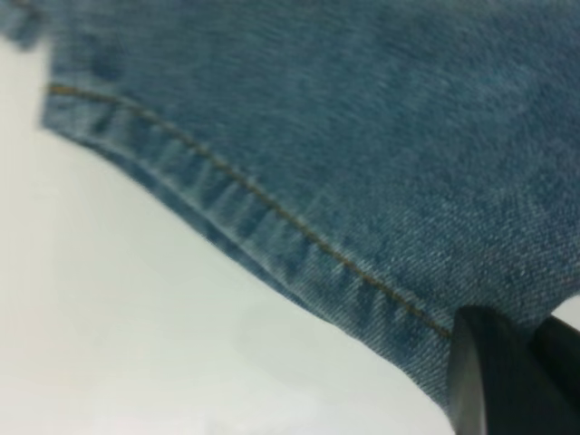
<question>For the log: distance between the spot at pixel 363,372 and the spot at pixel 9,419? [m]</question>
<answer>0.185 m</answer>
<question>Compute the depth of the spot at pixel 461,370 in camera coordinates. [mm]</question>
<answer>112 mm</answer>
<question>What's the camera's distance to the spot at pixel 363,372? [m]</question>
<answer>0.225 m</answer>
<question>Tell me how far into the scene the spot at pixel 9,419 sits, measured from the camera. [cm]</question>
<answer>28.2 cm</answer>
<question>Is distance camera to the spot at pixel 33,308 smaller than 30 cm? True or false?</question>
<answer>True</answer>
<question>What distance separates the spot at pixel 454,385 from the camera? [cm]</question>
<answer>11.8 cm</answer>
